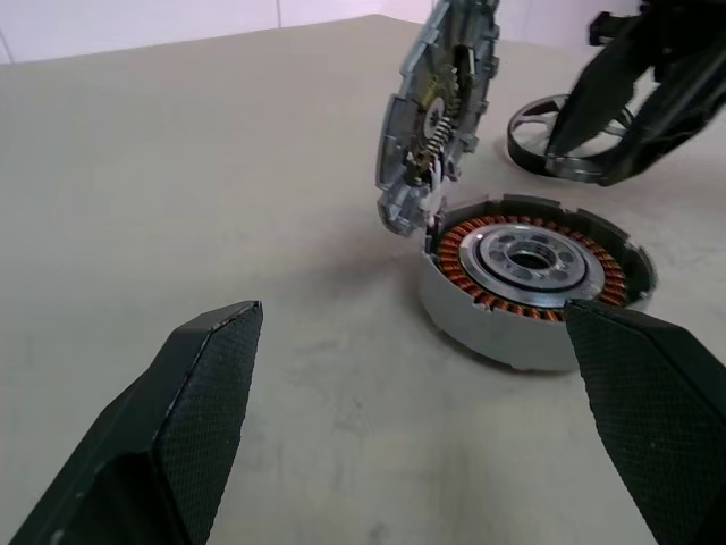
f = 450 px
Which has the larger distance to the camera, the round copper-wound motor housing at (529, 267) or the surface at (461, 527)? the round copper-wound motor housing at (529, 267)
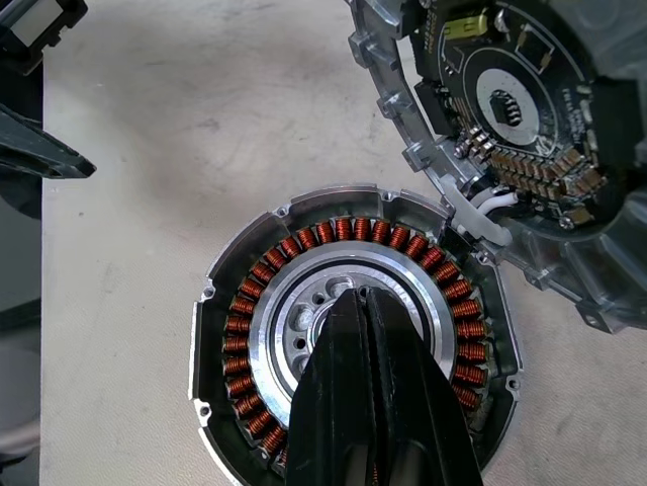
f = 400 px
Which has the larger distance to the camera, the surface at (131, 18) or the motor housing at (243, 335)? the surface at (131, 18)
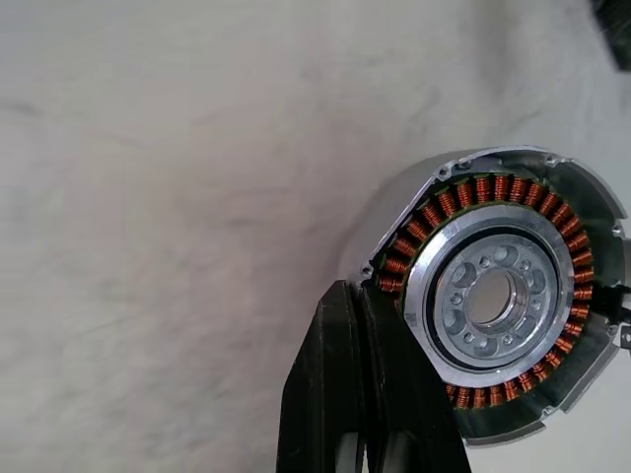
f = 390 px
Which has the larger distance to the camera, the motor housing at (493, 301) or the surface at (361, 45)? the surface at (361, 45)
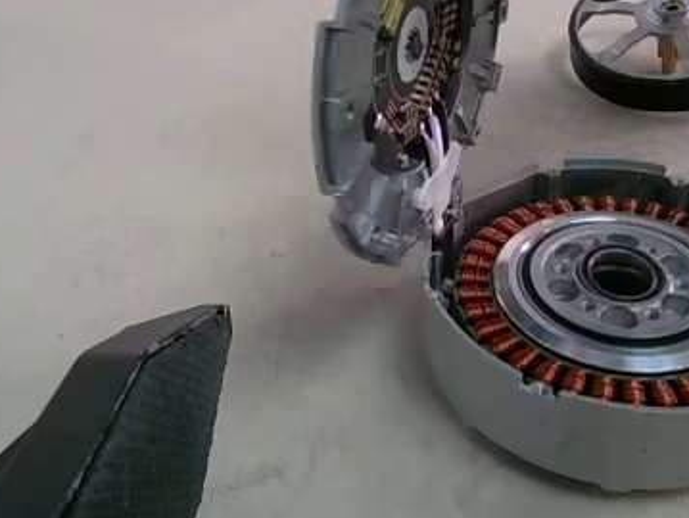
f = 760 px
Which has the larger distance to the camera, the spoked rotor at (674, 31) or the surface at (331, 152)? the spoked rotor at (674, 31)
